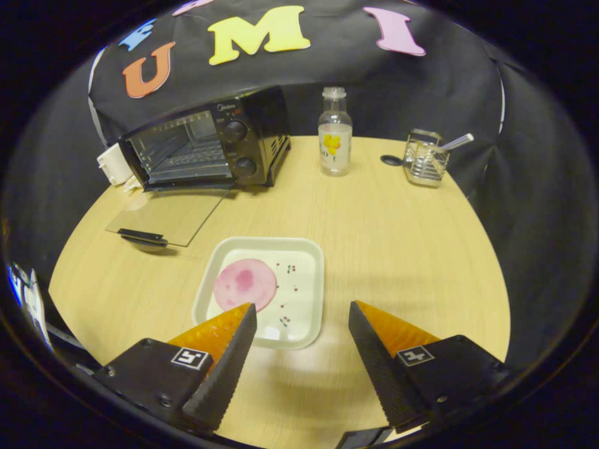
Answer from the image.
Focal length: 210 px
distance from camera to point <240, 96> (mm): 221
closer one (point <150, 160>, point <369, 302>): point <369, 302>
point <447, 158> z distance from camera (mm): 276
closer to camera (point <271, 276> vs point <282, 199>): point <271, 276>
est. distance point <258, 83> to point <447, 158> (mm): 611
